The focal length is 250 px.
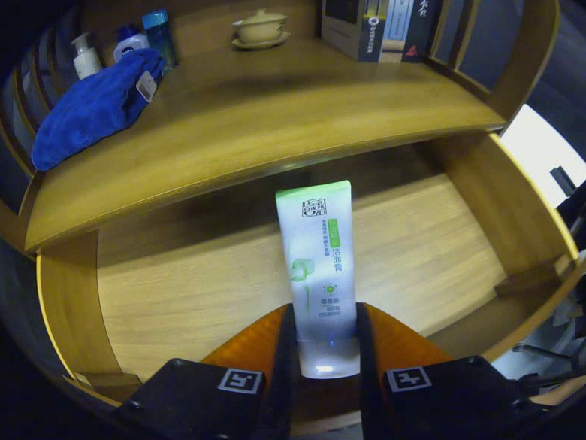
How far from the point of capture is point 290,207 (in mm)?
132

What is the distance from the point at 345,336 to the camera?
0.121m

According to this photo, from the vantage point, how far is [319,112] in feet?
0.616

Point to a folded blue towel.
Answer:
[92,108]

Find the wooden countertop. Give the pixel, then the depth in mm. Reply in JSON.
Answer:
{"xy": [261, 119], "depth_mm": 186}

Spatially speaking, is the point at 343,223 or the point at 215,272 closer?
the point at 343,223

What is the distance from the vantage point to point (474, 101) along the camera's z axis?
0.656 feet

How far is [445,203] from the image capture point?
271 millimetres

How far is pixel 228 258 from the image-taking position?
0.850 ft

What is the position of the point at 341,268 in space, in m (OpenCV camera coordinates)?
(0.025, 0.030, 0.128)

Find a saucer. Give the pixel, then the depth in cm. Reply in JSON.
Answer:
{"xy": [261, 45], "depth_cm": 27.9}

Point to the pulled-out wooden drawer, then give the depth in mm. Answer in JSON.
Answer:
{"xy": [179, 285], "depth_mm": 249}

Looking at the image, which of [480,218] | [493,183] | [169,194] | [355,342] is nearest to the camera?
[355,342]

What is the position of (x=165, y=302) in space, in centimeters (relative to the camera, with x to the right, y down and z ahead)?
(-14.9, 10.8, 24.0)

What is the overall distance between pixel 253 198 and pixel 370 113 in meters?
0.171

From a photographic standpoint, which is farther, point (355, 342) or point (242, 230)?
point (242, 230)

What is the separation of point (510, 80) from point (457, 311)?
0.302 meters

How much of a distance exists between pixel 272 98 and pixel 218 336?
27.3 cm

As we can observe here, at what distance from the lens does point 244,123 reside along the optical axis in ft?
0.609

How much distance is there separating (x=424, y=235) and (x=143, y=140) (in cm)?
32.2

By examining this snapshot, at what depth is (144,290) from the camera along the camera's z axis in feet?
0.811
